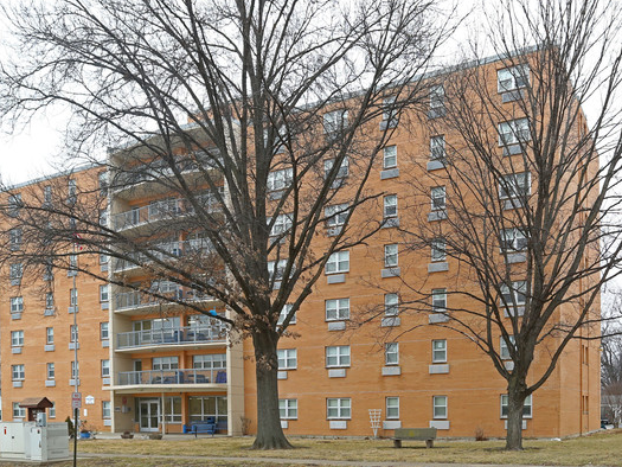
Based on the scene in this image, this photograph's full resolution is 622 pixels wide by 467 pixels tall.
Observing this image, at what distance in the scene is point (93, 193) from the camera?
27.6m

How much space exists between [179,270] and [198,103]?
6.01 meters

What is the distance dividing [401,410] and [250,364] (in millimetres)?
10732

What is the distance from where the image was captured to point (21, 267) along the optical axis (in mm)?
25560

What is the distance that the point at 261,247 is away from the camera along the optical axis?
26.2m

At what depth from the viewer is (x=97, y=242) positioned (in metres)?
25.1

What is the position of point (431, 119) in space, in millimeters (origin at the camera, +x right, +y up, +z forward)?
(4123, 3903, 26643)

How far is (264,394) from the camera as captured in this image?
2724 centimetres

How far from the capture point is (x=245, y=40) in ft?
83.6

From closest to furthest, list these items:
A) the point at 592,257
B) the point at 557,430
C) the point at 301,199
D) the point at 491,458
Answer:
the point at 491,458 < the point at 301,199 < the point at 557,430 < the point at 592,257

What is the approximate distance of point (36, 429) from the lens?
24.8m

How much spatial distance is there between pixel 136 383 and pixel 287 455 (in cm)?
3144

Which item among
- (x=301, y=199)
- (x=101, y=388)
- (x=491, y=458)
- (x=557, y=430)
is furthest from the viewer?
(x=101, y=388)

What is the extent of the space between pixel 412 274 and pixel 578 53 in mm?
20777

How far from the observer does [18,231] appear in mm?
25272

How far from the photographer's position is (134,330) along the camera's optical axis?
54814mm

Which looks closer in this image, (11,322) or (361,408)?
(361,408)

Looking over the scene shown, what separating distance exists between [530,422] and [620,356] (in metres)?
46.8

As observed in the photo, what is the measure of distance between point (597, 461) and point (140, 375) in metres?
37.6

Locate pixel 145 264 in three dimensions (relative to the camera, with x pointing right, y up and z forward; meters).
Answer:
(-5.37, -1.02, 25.16)

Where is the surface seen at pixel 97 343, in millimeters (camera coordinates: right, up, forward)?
(-15876, -8158, 57798)

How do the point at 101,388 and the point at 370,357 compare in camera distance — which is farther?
the point at 101,388

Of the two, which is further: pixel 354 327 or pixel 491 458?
pixel 354 327
